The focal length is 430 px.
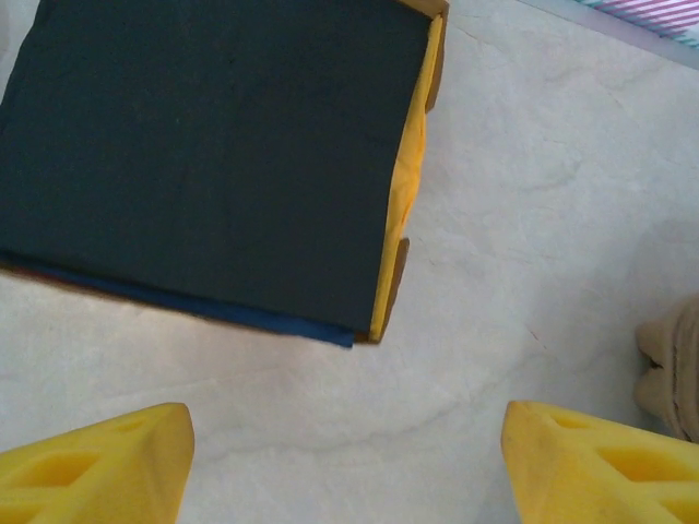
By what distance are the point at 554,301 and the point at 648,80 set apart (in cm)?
21.4

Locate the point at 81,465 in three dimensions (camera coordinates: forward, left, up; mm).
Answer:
(70, 43, -34)

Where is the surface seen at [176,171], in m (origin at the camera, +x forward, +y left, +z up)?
(0.215, 0.084, 0.046)

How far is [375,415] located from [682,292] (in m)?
0.270

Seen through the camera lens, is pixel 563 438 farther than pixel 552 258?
No

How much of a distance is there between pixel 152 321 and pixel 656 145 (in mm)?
406

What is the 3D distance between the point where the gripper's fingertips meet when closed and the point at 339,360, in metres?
0.179

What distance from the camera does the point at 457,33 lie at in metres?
0.316

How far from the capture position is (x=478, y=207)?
1.001ft

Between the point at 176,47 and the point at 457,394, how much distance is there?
0.267m

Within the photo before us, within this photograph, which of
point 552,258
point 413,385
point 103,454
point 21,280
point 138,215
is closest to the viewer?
point 103,454

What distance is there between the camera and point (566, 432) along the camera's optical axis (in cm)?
7.3

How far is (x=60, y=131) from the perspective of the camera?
0.670 ft

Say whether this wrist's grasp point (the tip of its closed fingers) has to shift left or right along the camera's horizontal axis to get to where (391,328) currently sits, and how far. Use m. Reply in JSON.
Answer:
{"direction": "right", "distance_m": 0.031}

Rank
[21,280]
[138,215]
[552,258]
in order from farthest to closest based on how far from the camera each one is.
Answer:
[552,258] → [21,280] → [138,215]

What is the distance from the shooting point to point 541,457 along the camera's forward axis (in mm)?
77

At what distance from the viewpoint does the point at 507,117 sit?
1.047 feet

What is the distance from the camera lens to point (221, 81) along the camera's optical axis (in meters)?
0.229

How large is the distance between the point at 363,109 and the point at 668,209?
10.86 inches

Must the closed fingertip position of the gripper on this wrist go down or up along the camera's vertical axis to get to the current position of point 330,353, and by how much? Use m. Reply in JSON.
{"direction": "down", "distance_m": 0.021}

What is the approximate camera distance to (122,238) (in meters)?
0.201

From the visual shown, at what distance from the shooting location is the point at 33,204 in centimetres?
19.4

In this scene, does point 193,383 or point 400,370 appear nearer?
point 193,383

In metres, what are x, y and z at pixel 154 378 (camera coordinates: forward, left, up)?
(0.244, 0.108, -0.066)

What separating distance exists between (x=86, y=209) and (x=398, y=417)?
21.3 cm

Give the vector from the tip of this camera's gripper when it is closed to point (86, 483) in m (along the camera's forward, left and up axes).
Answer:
(-0.032, 0.037, 0.004)

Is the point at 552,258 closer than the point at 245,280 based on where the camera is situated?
No
